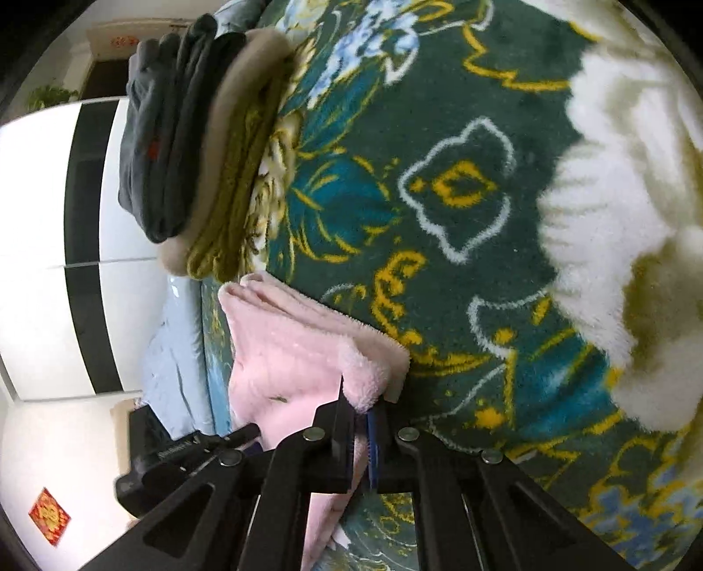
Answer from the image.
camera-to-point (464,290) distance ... 10 cm.
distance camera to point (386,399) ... 12 cm.
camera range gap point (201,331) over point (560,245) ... 55 cm.
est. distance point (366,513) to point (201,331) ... 62 cm.
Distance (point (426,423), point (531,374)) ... 6 cm.
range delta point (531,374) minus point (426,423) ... -4 cm.
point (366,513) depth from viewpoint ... 15 cm.
